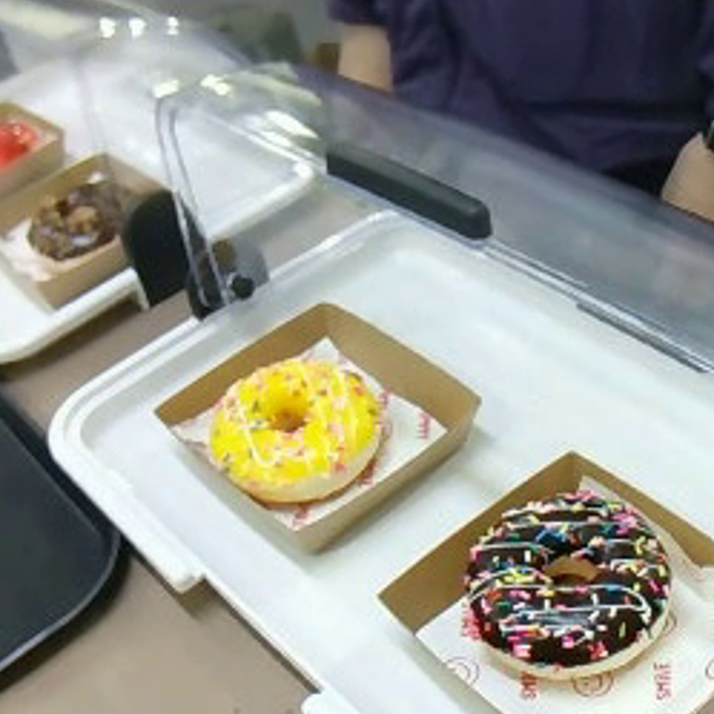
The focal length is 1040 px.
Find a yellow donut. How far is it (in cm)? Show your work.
Pixel: (299, 428)
Edges: (213, 431), (379, 431)
Span in the image = 379 − 213 = 166 px
Actual span ≈ 9.2 cm
Depth = focal length × actual span / span in the image = 1040 × 9.2 / 166 = 57.6 cm
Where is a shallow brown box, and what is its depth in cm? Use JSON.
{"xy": [362, 342], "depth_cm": 61.5}
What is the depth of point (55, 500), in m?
0.59
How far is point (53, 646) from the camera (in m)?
0.51
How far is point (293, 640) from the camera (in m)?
0.49
